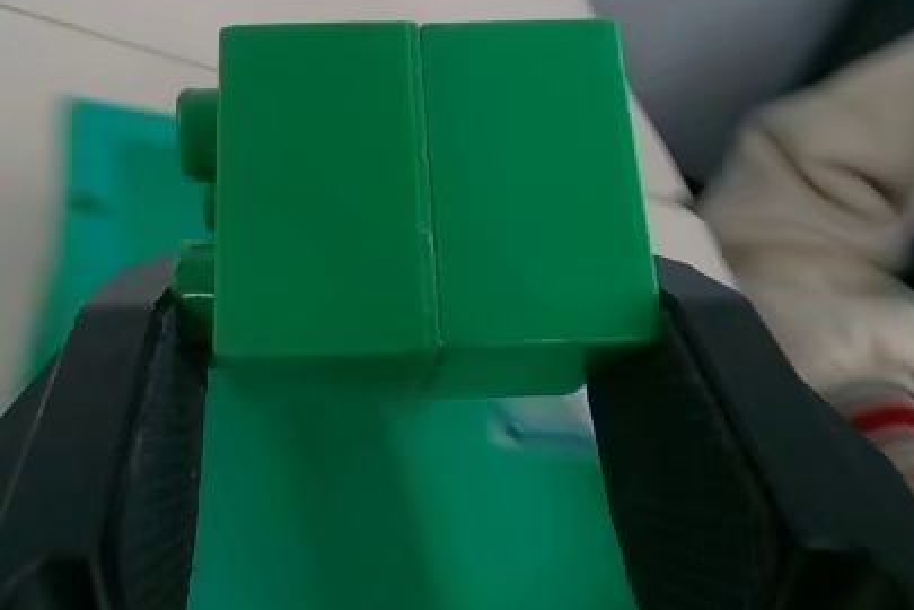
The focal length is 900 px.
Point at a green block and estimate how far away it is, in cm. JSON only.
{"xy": [538, 215], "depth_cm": 8.0}
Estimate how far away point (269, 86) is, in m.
0.084
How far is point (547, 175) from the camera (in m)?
0.081
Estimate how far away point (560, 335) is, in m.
0.077
